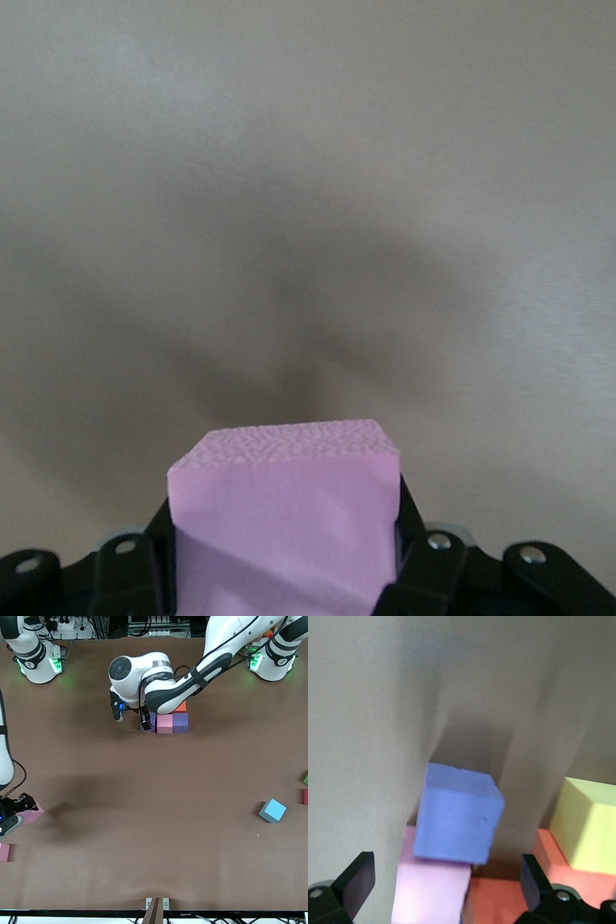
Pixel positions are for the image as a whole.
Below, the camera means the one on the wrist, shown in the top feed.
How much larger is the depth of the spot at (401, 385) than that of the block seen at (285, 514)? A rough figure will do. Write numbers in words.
Six inches.

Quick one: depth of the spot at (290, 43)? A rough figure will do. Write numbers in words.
Eleven inches.

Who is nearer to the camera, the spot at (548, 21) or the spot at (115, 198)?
The spot at (548, 21).

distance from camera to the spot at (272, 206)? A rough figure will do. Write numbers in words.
Twelve inches.

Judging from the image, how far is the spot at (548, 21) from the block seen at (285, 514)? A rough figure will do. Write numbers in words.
Eleven inches.

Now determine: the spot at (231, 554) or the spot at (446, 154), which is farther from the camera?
The spot at (446, 154).

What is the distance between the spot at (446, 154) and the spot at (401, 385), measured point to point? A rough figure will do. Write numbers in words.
Five inches.

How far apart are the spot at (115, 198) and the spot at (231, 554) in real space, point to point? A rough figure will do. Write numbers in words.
Ten inches.

